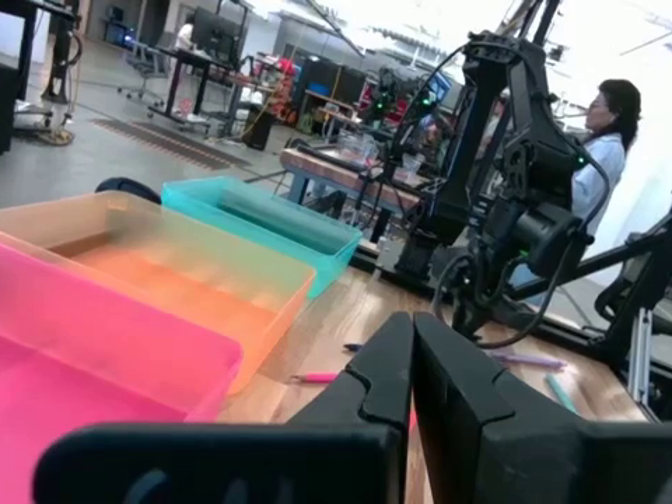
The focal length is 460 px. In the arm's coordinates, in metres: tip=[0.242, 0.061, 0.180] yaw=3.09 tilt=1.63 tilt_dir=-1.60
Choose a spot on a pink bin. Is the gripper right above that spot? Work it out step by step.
Pink bin: at (58, 357)
Going straight down, the gripper lands: below the image
Gap right in the image: about -0.196 m
Gap up in the image: about 0.203 m
Image right, in the arm's axes = (cos(yaw), sin(yaw)) = (cos(3.09), sin(3.09)) = (-0.999, 0.052)
Image up, in the arm's axes = (-sin(yaw), cos(yaw)) = (-0.052, -0.999)
Move = gap right * image right + gap up * image up = -0.196 * (-0.999, 0.052) + 0.203 * (-0.052, -0.999) = (0.185, -0.213) m
New position = tip + move = (0.242, 0.061) + (0.185, -0.213) = (0.427, -0.152) m
Length of the move = sqrt(0.185^2 + (-0.213)^2) = 0.282 m
Lined up (within 0.02 m)? 0.282 >= 0.02, so no
